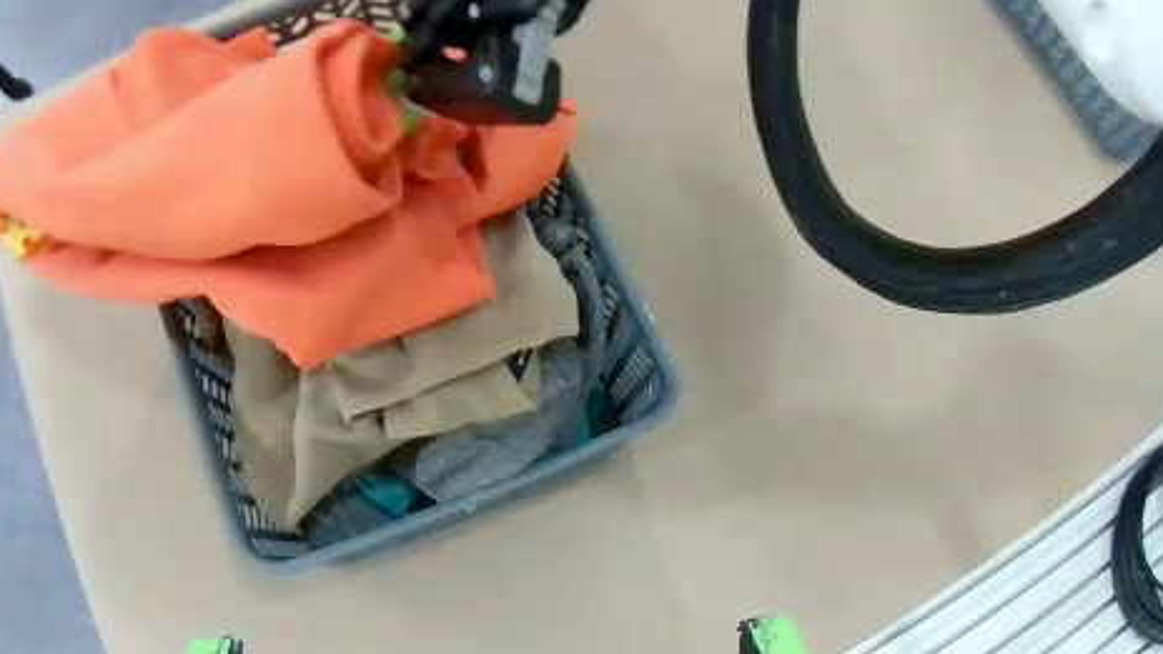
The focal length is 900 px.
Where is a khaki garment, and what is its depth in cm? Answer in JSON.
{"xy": [437, 379], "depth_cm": 40.1}
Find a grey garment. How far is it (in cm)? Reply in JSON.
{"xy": [482, 454], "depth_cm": 46.1}
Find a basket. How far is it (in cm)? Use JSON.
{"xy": [642, 359], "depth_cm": 44.5}
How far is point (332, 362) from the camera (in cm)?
40.4
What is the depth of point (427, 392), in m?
0.41
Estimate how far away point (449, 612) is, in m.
0.52
